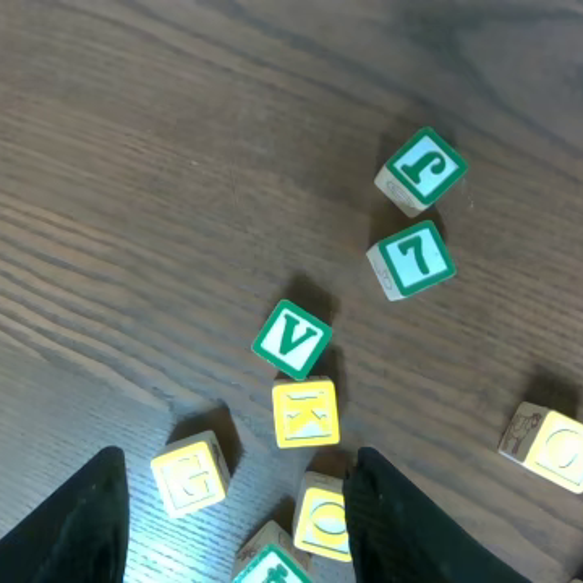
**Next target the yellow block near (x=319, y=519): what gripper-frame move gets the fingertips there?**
1.7 inches right; 5.3 inches down; 4.2 inches forward.

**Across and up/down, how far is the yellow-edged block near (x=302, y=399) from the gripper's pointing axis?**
1.3 inches right; 3.4 inches down.

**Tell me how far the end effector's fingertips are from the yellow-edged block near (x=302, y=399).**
6.5 inches.

